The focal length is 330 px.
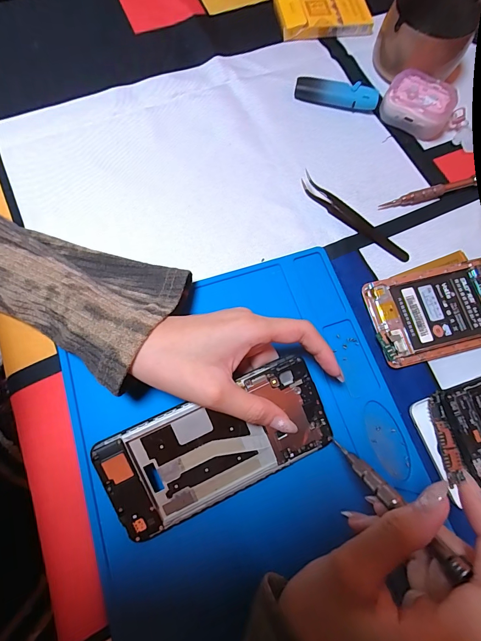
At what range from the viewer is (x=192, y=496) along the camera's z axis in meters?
0.221

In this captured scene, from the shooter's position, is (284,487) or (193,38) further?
(193,38)

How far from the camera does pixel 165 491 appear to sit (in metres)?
0.218

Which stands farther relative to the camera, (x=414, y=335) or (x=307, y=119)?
(x=307, y=119)

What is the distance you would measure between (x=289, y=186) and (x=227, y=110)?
107 mm

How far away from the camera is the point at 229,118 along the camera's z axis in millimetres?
330

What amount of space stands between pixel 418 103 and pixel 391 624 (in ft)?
1.278

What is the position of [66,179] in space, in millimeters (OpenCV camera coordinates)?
(-163, -132, 310)

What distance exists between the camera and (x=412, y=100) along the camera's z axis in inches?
12.43

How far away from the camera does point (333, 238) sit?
294 millimetres

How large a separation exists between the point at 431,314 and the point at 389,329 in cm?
3.9

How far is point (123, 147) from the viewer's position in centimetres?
31.7

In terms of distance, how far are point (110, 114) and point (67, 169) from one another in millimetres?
70

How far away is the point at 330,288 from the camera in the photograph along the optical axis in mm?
278

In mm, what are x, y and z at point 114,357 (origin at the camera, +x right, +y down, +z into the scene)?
(-77, 23, 201)

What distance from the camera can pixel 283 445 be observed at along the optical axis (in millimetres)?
228

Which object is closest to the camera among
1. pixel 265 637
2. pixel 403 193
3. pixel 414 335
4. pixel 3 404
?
pixel 265 637

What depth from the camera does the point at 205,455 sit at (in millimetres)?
222

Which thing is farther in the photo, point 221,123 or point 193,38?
point 193,38

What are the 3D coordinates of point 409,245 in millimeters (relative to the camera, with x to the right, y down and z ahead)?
(151, -67, 295)

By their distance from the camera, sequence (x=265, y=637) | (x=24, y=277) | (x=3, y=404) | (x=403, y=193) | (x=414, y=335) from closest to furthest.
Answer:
(x=265, y=637) < (x=24, y=277) < (x=414, y=335) < (x=403, y=193) < (x=3, y=404)

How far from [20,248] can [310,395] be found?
221 mm

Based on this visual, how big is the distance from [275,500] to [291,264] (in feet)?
0.597
